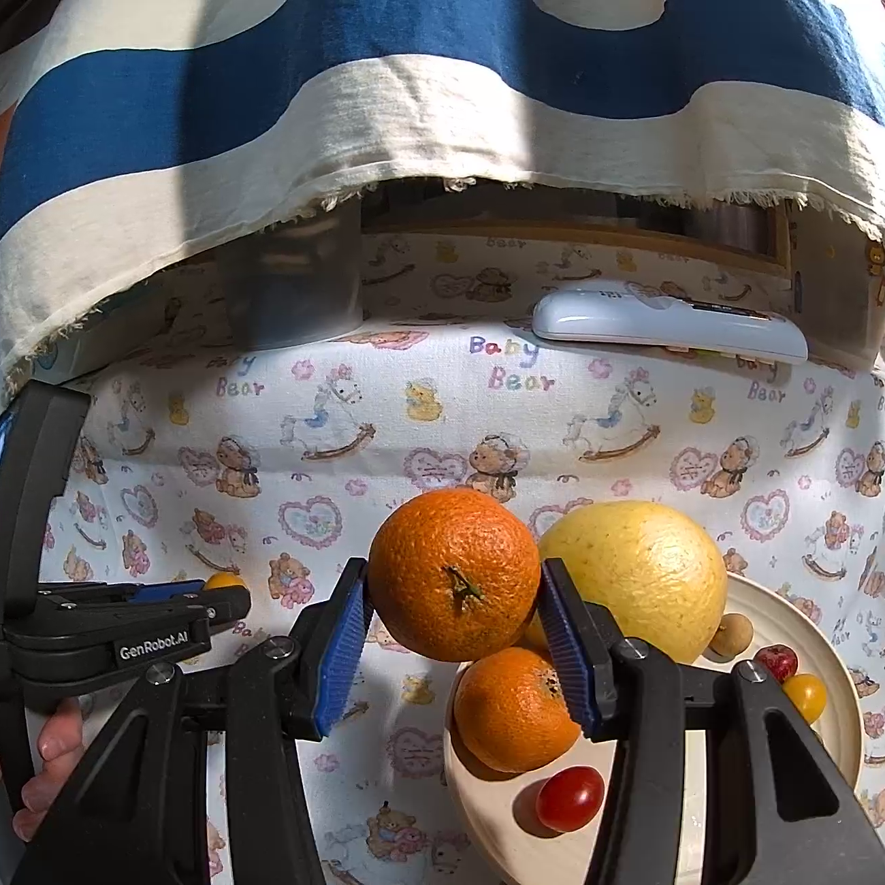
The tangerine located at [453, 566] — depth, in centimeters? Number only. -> 10.1
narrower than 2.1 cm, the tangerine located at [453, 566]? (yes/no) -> no
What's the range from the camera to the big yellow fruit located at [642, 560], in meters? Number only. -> 0.130
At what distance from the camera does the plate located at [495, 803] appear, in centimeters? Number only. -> 11.6
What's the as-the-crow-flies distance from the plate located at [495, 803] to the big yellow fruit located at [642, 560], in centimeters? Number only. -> 10.7
